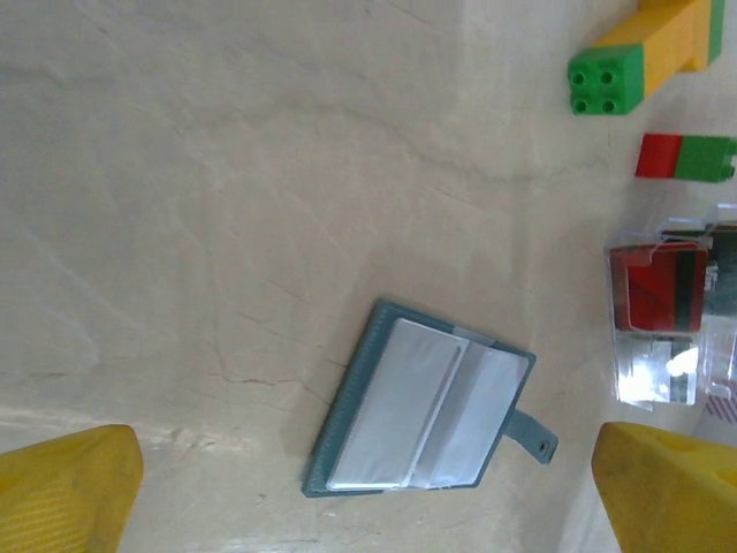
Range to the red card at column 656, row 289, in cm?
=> 34.3
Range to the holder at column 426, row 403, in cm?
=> 25.2
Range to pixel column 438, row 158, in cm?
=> 21.6
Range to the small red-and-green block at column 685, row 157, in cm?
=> 32.3
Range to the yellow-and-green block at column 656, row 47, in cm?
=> 24.5
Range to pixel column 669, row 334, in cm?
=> 36.8
